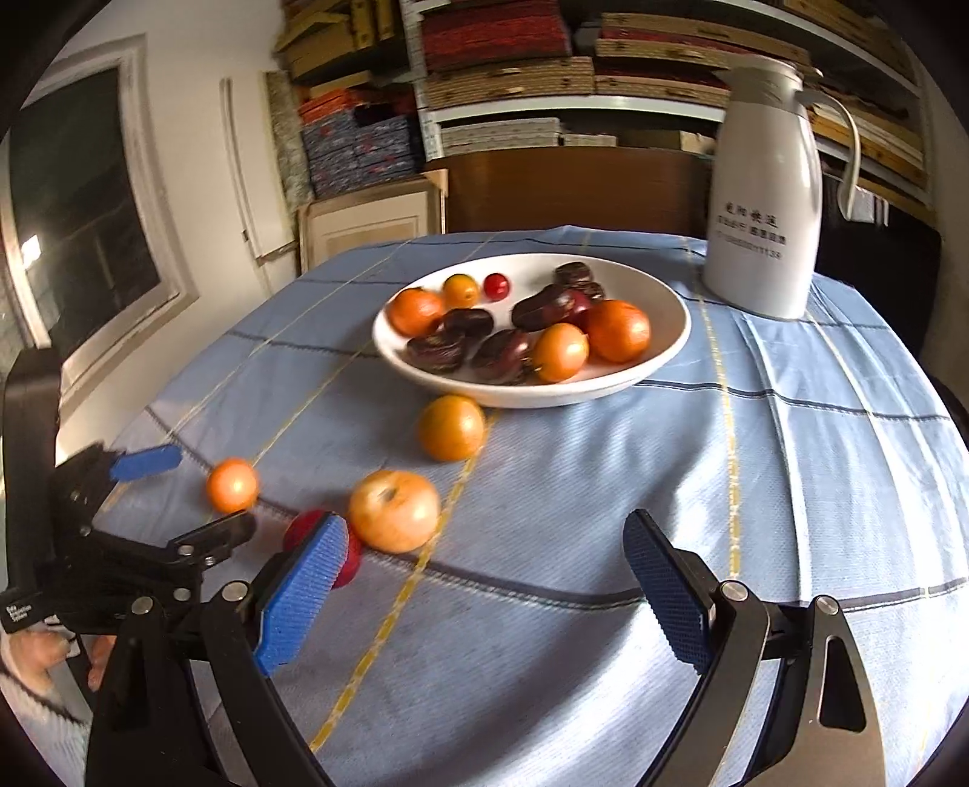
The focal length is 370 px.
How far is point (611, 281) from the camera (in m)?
0.347
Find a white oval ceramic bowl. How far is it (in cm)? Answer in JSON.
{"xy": [530, 272], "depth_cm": 38.3}
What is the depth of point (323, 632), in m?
0.141
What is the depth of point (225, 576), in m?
0.164
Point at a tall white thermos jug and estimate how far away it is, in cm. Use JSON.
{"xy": [765, 198], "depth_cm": 24.4}
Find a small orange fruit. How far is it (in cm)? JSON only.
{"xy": [452, 422], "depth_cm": 19.9}
